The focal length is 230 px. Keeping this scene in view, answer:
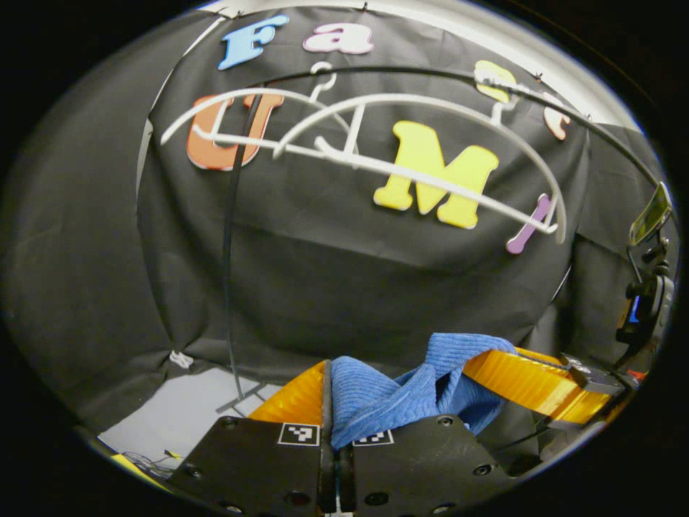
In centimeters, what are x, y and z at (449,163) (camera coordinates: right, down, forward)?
(28.5, -29.3, 52.5)

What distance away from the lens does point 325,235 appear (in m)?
0.600

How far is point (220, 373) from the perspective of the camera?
762 mm

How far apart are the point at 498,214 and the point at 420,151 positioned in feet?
1.109

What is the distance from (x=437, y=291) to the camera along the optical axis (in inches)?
27.21

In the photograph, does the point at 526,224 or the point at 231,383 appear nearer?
the point at 526,224

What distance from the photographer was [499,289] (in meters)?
0.676

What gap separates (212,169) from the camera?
522 mm

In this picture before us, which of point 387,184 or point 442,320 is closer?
point 387,184

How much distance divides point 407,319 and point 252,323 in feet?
1.775

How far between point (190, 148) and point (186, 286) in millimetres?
525

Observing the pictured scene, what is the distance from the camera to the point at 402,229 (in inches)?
23.59

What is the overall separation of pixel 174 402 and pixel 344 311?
0.827m

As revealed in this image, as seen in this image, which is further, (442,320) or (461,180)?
(442,320)

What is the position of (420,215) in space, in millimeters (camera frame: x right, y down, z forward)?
(206, -133, 585)

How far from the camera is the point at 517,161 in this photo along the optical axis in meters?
0.509

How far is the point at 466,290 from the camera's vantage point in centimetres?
69.9

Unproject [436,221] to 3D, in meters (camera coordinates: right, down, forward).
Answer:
(0.255, -0.117, 0.591)

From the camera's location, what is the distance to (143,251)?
559 mm

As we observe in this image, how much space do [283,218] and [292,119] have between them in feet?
1.022

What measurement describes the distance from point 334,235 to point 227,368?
798 mm
